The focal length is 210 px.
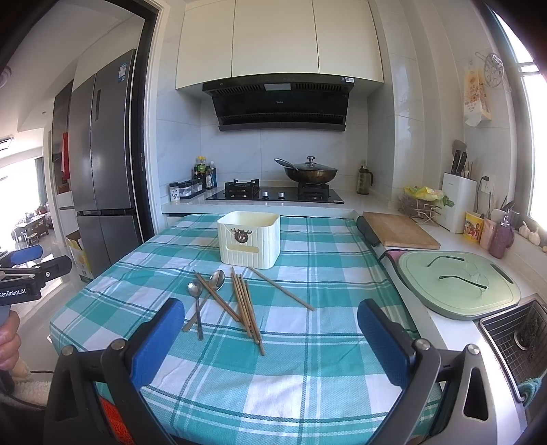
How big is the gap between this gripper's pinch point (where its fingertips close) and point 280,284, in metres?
0.393

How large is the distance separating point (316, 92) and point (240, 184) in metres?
0.774

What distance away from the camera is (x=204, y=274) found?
1.807ft

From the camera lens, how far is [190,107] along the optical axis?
1222 millimetres

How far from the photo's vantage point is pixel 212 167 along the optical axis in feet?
4.825

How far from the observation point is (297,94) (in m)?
1.089

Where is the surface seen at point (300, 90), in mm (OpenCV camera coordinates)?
(189, -907, 1069)

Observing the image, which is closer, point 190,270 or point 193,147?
point 190,270

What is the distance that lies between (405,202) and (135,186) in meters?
1.420

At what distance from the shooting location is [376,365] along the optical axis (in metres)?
0.267

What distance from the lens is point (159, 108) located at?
0.904 meters

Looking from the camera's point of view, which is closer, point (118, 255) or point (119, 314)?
point (119, 314)

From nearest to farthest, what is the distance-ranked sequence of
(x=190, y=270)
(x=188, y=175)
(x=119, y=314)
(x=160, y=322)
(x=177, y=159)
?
(x=160, y=322) < (x=119, y=314) < (x=190, y=270) < (x=177, y=159) < (x=188, y=175)

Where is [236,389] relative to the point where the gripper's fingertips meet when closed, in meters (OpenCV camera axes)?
(-0.050, 0.186, 0.117)

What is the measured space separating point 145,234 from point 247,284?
0.906 metres

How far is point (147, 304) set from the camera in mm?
417

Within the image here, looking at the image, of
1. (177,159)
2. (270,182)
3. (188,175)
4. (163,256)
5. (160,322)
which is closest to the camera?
(160,322)

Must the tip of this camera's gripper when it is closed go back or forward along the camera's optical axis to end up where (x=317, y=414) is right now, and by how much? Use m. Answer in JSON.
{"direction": "forward", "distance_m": 0.075}

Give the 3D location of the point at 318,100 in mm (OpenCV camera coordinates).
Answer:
(306, -861, 1100)

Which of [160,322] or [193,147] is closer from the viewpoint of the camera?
[160,322]

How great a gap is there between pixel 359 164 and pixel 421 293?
4.223ft

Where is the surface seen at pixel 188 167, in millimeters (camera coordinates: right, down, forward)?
(-570, -487, 1336)

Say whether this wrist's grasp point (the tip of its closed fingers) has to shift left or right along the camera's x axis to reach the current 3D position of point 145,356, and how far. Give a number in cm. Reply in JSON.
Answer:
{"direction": "left", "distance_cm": 5.3}

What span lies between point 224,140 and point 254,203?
74.0cm

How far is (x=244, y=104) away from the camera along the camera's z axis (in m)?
1.175

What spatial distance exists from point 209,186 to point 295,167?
0.703 meters

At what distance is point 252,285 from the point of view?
0.507m
